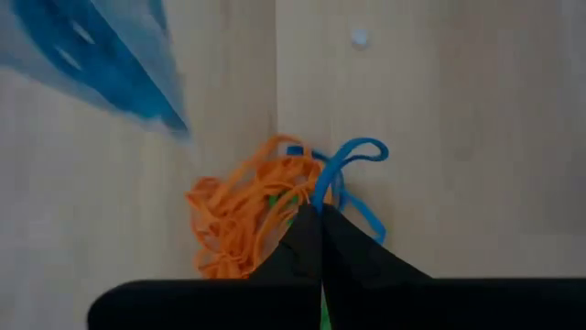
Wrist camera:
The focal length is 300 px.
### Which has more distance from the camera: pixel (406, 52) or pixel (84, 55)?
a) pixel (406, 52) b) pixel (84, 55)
b

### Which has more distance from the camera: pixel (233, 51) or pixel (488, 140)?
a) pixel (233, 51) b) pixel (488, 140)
a

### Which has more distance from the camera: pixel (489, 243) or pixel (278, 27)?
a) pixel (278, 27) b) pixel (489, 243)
a

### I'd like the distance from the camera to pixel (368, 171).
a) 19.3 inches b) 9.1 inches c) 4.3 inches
b

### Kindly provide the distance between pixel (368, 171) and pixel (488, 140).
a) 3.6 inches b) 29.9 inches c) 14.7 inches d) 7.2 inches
a

